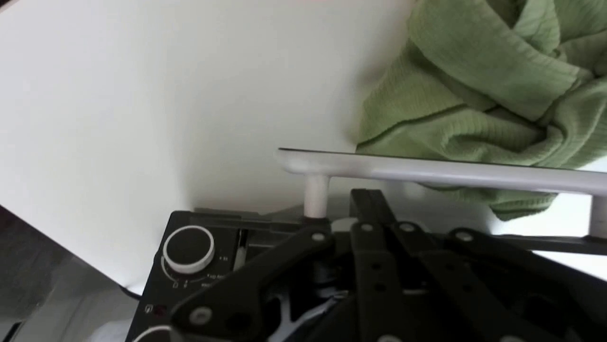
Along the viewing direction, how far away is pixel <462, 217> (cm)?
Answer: That's 36.2cm.
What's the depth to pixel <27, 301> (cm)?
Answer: Pixel <27, 301> sits about 87.7cm away.
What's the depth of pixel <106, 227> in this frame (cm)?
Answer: The depth is 41.1cm.
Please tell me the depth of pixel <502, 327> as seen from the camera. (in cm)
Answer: Roughly 7.3cm.
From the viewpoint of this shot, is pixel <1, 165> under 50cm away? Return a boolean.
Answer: True
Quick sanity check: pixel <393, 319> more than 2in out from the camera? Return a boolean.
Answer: True
